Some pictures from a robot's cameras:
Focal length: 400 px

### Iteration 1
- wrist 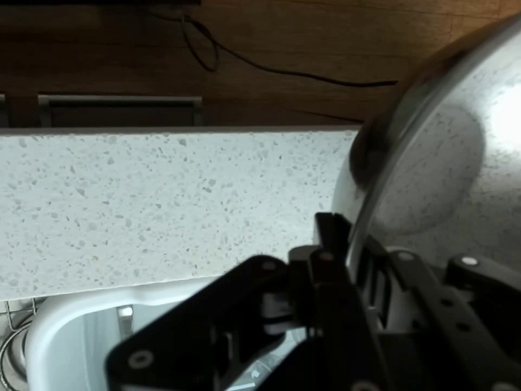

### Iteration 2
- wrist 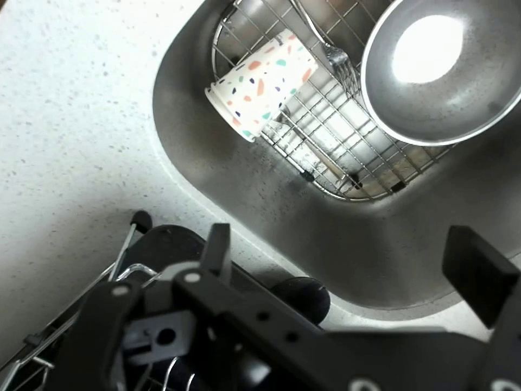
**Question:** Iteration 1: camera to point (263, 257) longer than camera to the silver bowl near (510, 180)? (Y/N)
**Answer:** N.

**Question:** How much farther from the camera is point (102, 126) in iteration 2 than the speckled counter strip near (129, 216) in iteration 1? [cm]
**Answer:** 8.7

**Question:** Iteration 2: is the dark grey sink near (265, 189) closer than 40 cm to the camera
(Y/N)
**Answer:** N.

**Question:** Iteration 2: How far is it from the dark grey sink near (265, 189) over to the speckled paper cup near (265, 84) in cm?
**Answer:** 13.0

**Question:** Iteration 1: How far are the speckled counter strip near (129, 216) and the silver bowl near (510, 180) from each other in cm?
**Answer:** 21.7

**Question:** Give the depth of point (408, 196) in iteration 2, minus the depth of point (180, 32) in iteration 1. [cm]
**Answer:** -44.9

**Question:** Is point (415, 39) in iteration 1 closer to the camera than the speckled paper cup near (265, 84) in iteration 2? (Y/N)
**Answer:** N.

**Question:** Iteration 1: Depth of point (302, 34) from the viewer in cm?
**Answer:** 113.0

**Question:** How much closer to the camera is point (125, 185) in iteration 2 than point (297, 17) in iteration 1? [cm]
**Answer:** 74.8

